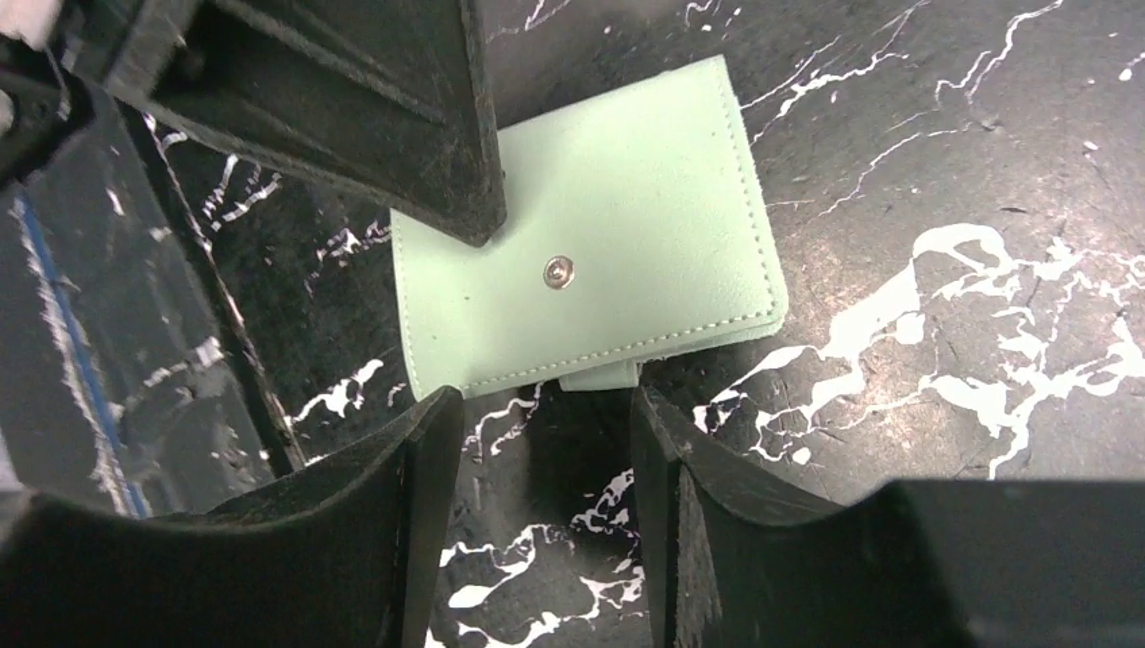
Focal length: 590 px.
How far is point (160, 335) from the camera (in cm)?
22.7
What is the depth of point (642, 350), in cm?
13.7
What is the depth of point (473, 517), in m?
0.185
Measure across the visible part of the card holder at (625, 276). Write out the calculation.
Physical span ≈ 10.2 cm
Edge pixels: (399, 313), (761, 192)
Span in the image = √((761 − 399)² + (313 − 192)²) = 382 px
